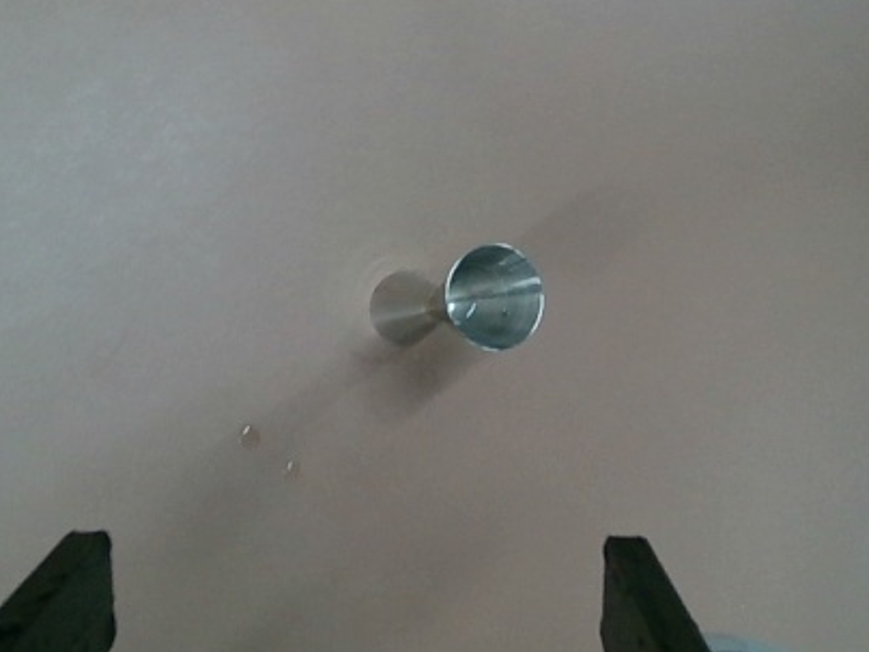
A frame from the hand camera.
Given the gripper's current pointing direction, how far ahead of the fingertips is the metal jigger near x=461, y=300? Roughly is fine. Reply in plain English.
231 mm along the approach axis.

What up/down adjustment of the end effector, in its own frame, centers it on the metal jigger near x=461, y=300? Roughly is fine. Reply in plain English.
About 11 mm up.

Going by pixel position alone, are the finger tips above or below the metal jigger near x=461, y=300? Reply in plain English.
The finger tips appear below the metal jigger near x=461, y=300 in the picture.

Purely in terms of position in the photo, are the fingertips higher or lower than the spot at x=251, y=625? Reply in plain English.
In the photo, the fingertips appear higher than the spot at x=251, y=625.

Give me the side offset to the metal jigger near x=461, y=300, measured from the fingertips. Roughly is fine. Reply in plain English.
My estimate is 32 mm right.

